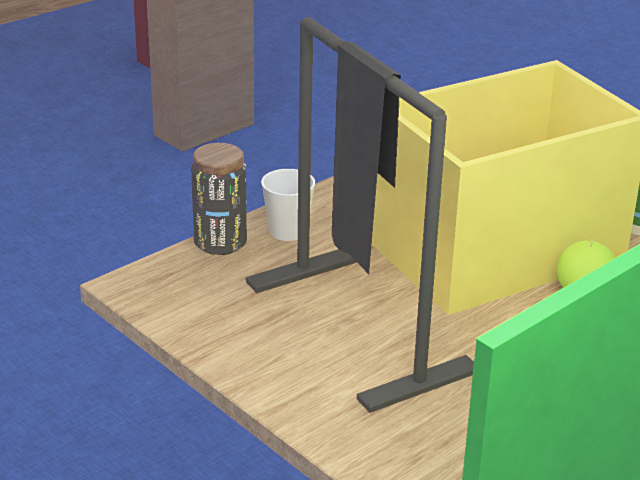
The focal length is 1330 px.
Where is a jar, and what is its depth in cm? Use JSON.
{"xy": [219, 198], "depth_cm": 179.0}
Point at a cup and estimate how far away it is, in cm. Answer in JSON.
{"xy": [283, 202], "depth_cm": 183.6}
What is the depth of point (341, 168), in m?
1.599
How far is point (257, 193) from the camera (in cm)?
371.6
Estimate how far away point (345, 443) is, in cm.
151.6
